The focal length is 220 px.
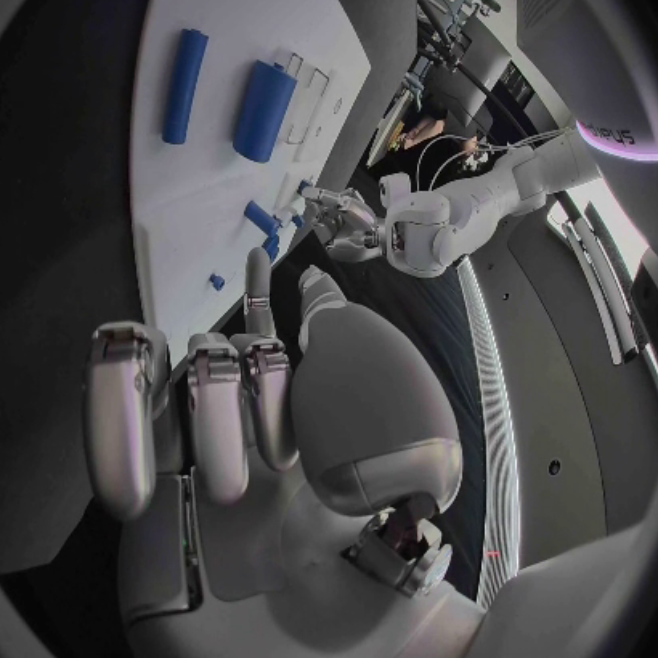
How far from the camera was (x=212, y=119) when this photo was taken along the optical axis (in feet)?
0.340

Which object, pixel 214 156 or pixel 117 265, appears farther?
pixel 214 156

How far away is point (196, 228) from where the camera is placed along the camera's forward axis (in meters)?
0.139

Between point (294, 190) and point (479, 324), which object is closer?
point (294, 190)

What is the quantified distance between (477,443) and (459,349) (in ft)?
2.353

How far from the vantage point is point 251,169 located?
0.180 metres

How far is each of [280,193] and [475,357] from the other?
8.069ft

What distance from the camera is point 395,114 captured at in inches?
49.60

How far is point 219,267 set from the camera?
0.211 m

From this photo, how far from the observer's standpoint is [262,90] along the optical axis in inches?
4.17

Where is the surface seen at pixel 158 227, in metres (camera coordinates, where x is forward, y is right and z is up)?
(0.101, -0.106, 0.050)

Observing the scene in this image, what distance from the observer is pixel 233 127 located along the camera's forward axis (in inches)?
4.94

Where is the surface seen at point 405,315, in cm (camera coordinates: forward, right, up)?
(158.3, 57.4, 7.6)

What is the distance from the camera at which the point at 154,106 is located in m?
0.063

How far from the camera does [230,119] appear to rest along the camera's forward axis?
117 millimetres

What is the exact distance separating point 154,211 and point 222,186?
65 mm

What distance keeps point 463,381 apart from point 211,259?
2.038m

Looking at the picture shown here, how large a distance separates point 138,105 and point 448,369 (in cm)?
193.2

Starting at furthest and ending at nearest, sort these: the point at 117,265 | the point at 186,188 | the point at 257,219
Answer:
the point at 257,219
the point at 186,188
the point at 117,265

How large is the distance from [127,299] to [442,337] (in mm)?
2011

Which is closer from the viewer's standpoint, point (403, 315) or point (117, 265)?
point (117, 265)

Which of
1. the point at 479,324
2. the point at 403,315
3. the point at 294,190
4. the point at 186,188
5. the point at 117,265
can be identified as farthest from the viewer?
the point at 479,324

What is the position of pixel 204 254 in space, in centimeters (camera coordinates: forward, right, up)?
(17.0, -11.2, 5.4)
